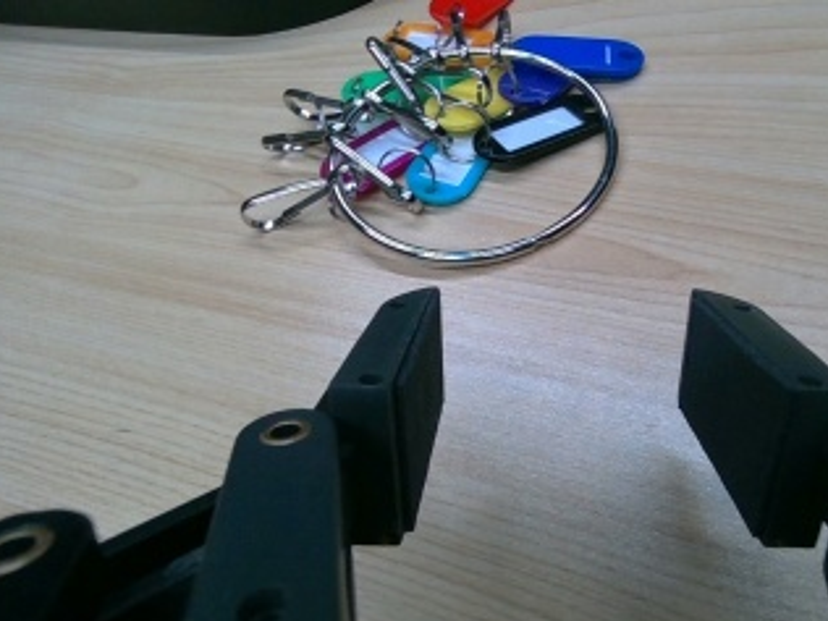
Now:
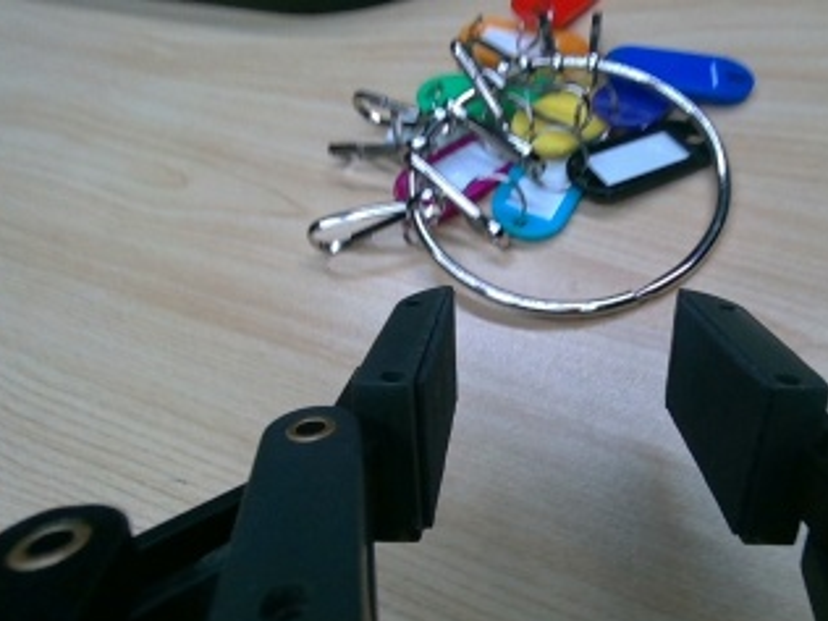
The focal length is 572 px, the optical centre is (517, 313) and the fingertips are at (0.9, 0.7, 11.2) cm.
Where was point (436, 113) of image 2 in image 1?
[355, 102]
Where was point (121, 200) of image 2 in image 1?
[76, 203]
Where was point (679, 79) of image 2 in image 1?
[575, 61]
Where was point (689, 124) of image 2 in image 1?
[585, 98]
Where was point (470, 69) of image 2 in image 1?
[384, 62]
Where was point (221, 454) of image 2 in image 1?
[163, 405]
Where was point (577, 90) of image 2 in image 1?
[476, 73]
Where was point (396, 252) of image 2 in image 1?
[323, 225]
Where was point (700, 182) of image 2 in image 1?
[594, 145]
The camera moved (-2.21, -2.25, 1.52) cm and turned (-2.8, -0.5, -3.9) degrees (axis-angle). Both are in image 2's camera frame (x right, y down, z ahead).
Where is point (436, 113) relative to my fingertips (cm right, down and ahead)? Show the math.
Match in image 1: (355, 102)
Lens distortion: small
Without the rotation = (355, 102) rotated by (2.8, 0.5, 3.9) degrees = (373, 60)
Parallax in x = 373 − 436 = -63 px
Pixels from centre = 373 − 517 = -144 px
Depth = (focal length × move right − pixels from centre × move ahead) ÷ parallax = (572 × (-2.21) − (-144) × 1.52) ÷ (-63) = (-1264.12 − (-218.88)) ÷ (-63) = -1045.24 ÷ (-63) = 16.6 cm
Right of the camera = (x − centre x) × depth ÷ focal length = (436 − 517) × 16.6 ÷ 572 = -2.4 cm
Down from the camera = (y − centre y) × depth ÷ focal length = (113 − 313) × 16.6 ÷ 572 = -5.8 cm
From the fingertips = (right, down, depth) − fingertips = (-2.4, -5.8, 16.6) − (0.9, 0.7, 11.2) = (-3.3, -6.5, 5.4) cm
Would closing now pinch that exact spot? no
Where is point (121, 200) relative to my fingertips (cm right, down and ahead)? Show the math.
Match in image 1: (76, 203)
Lens distortion: small
Without the rotation = (76, 203) rotated by (2.8, 0.5, 3.9) degrees = (88, 145)
Parallax in y = 145 − 200 = -55 px
Pixels from centre = 145 − 313 = -168 px
Depth = (focal length × move down − pixels from centre × move ahead) ÷ parallax = (572 × (-2.25) − (-168) × 1.52) ÷ (-55) = (-1287 − (-255.36)) ÷ (-55) = -1031.64 ÷ (-55) = 18.8 cm
Right of the camera = (x − centre x) × depth ÷ focal length = (121 − 517) × 18.8 ÷ 572 = -13.0 cm
Down from the camera = (y − centre y) × depth ÷ focal length = (200 − 313) × 18.8 ÷ 572 = -3.7 cm
From the fingertips = (right, down, depth) − fingertips = (-13.0, -3.7, 18.8) − (0.9, 0.7, 11.2) = (-13.9, -4.4, 7.6) cm
Would closing now pinch that exact spot? no
